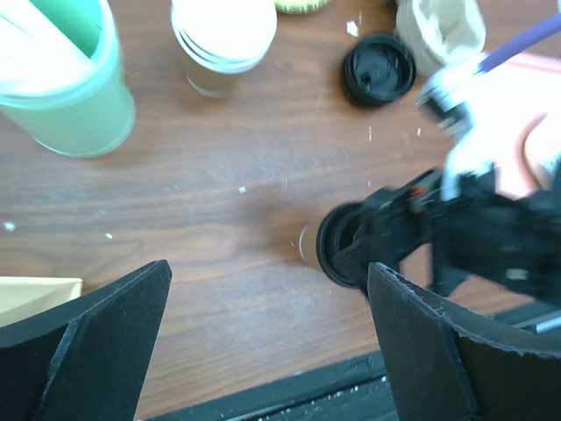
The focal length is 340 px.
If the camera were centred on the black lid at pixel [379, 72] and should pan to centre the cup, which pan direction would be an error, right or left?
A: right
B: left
A
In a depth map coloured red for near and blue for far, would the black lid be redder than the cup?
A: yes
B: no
B
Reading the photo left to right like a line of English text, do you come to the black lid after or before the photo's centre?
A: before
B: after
B
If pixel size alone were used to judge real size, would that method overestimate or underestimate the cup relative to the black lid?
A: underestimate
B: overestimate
B
